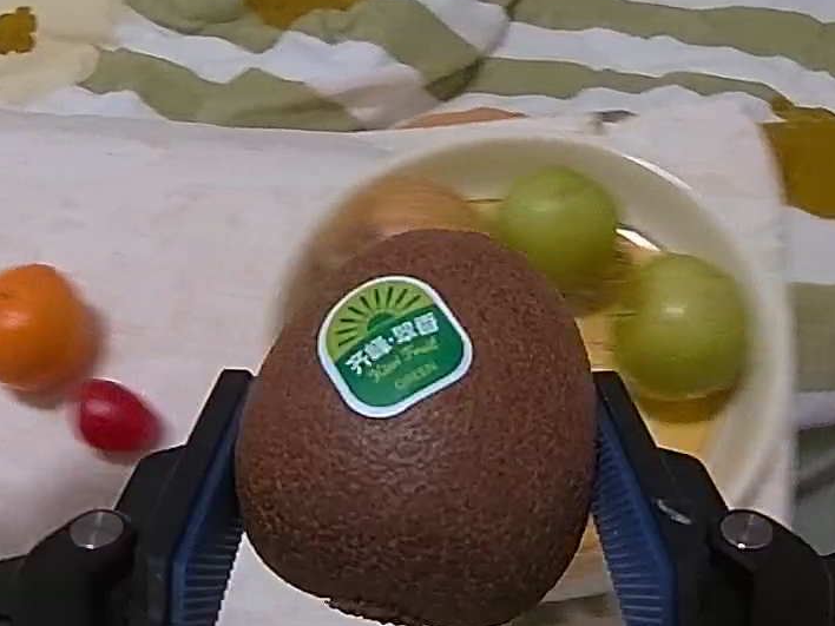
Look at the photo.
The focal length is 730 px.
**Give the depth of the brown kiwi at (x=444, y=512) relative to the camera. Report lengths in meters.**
0.081

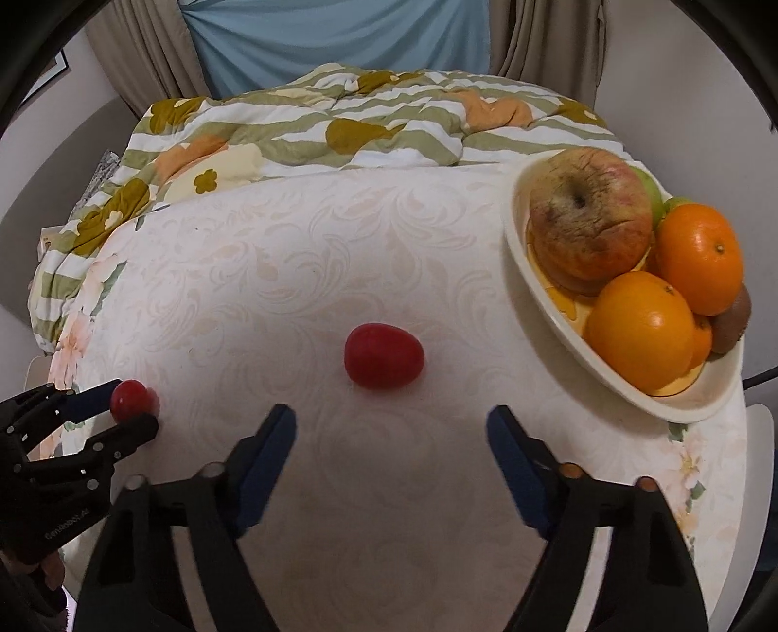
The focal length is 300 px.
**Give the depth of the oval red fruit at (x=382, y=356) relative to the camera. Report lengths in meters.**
0.123

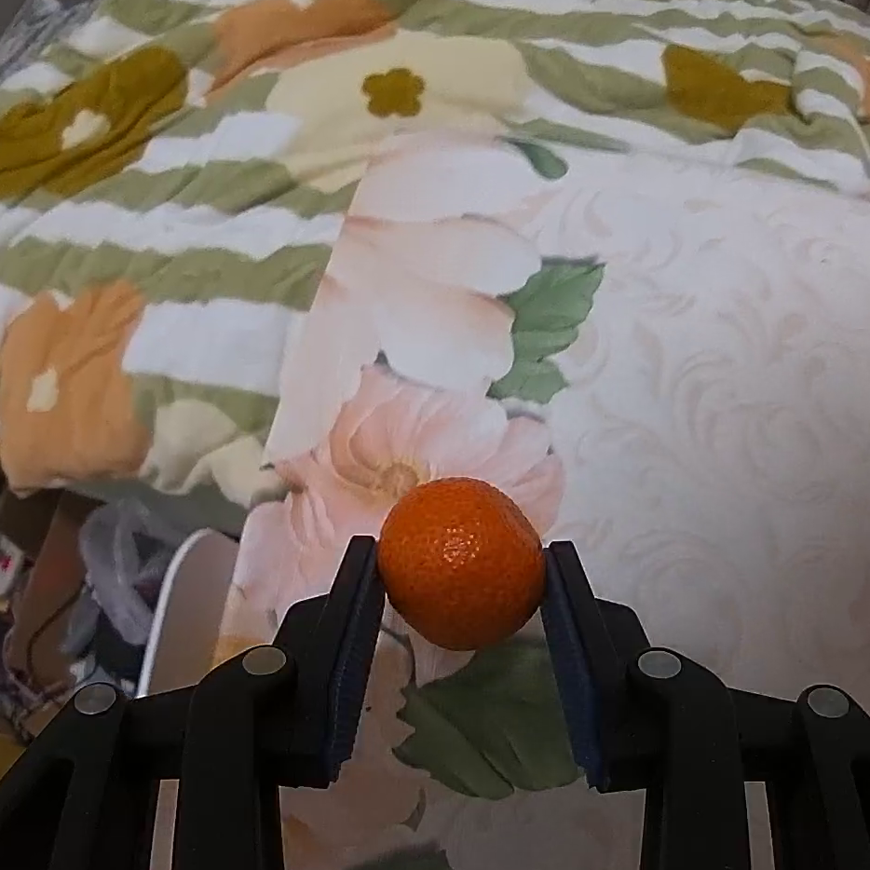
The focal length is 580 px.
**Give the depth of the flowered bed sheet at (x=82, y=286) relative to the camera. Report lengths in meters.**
0.481

